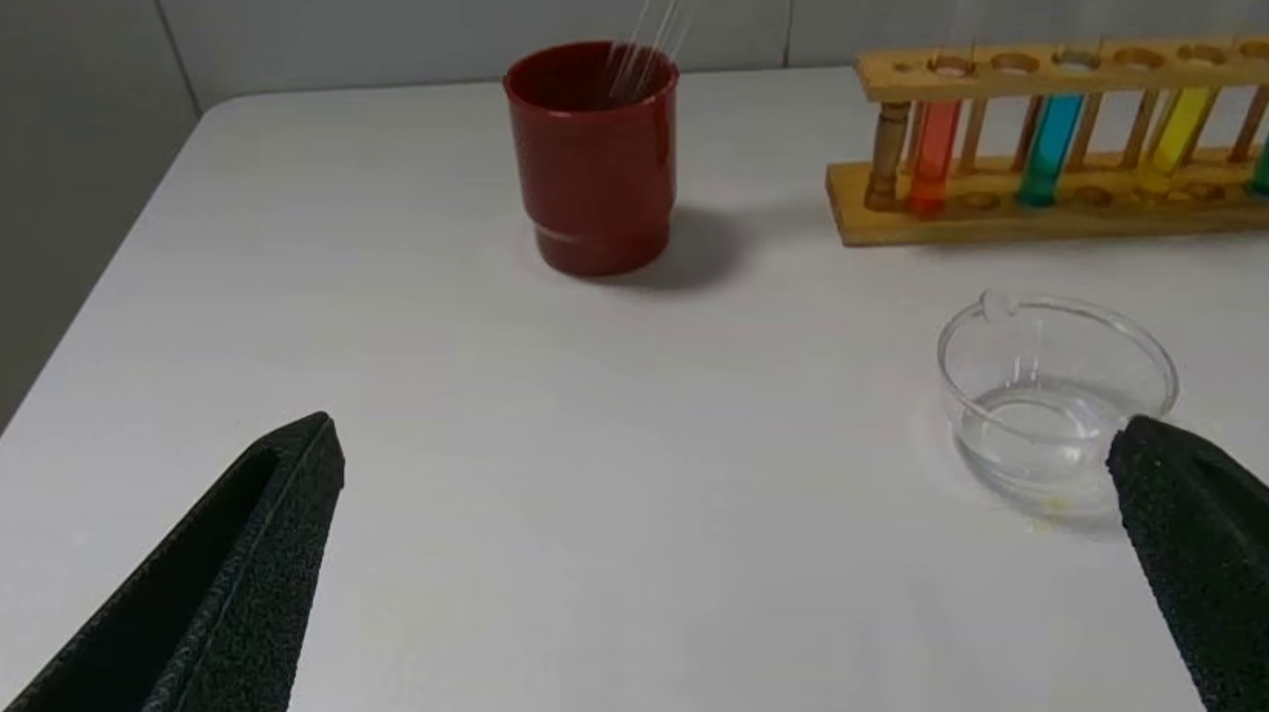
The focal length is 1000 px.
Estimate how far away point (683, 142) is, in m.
0.587
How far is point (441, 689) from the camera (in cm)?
34.0
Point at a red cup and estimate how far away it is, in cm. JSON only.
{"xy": [597, 141], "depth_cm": 44.4}
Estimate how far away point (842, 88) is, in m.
0.630
